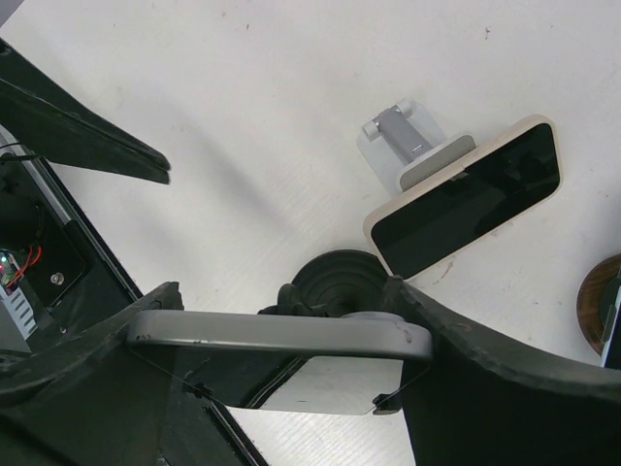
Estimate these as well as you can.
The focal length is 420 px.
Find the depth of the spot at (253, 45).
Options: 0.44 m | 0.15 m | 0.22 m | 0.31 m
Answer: 0.44 m
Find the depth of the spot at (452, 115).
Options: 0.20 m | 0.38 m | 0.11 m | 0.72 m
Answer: 0.38 m
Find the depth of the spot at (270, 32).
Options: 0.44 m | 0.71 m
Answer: 0.44 m
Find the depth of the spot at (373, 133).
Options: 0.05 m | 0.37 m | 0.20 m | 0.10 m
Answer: 0.37 m
